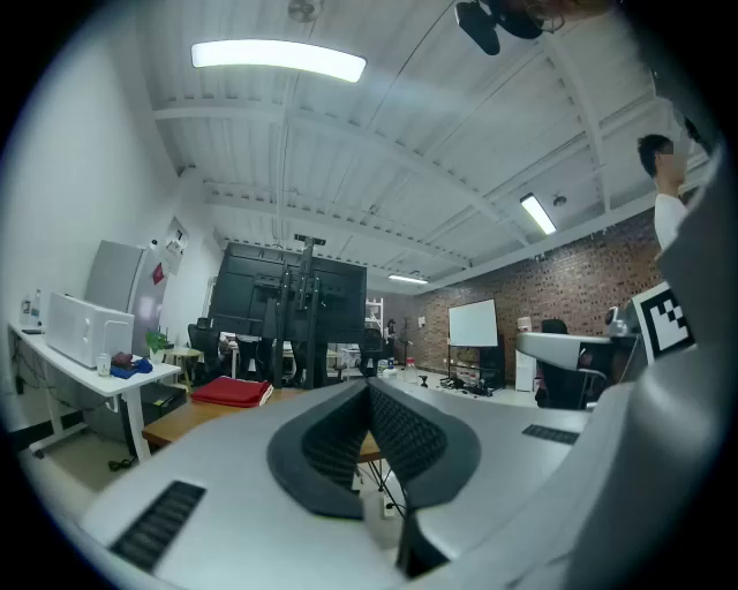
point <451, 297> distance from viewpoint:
16.3 feet
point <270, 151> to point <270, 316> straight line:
6.7 feet
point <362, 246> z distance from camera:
13.4 feet
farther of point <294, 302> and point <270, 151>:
Point <270, 151>
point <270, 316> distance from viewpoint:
4.0 feet
